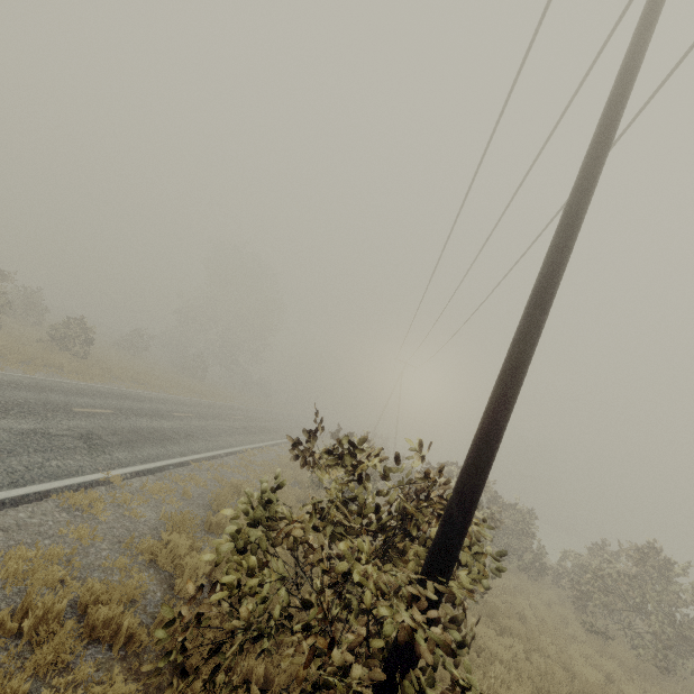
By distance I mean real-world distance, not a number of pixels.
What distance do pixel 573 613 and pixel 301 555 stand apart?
11.6 meters

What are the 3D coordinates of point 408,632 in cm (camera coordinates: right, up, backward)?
(47, -218, -274)

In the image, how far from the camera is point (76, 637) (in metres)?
4.23

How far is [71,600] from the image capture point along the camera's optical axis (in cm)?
469

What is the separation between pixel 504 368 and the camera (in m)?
3.80

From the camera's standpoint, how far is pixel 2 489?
6070 millimetres

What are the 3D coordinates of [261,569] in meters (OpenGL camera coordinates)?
(-0.98, -2.54, -4.11)

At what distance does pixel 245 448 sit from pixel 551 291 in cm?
1560

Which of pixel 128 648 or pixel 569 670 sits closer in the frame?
pixel 128 648

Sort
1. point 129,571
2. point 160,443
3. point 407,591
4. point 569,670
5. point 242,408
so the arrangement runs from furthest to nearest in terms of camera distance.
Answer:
point 242,408 > point 160,443 > point 569,670 > point 129,571 > point 407,591

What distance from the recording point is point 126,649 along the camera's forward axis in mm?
4314

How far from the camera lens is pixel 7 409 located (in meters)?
9.15

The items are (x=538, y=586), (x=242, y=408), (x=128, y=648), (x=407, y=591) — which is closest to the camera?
(x=407, y=591)

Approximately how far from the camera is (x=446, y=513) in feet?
11.7

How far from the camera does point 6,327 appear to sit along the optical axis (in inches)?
850

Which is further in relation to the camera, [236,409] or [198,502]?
[236,409]

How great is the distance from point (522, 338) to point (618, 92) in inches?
132

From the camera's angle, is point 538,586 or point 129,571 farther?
point 538,586

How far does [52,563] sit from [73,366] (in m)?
16.7

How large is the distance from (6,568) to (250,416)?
24.9 meters
